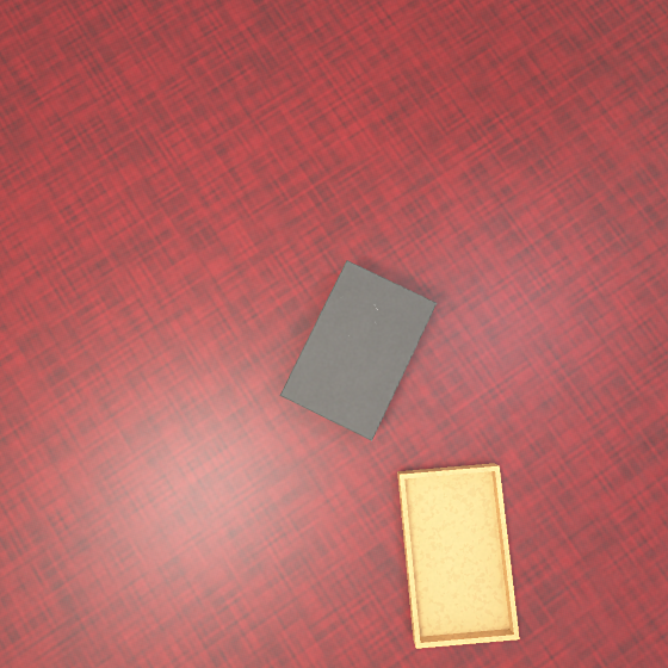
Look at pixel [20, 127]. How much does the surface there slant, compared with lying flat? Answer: 0 degrees
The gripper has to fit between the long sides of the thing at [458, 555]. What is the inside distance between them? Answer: 6.5 cm
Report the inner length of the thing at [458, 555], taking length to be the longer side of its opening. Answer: 11.0 cm
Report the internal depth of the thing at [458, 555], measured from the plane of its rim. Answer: 0.8 cm
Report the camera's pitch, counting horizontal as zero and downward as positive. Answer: 84 degrees
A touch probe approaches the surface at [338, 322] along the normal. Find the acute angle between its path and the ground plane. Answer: 90 degrees
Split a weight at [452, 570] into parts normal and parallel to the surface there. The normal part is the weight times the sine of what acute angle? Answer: 90 degrees
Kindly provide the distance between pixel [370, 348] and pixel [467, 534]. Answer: 15.3 cm
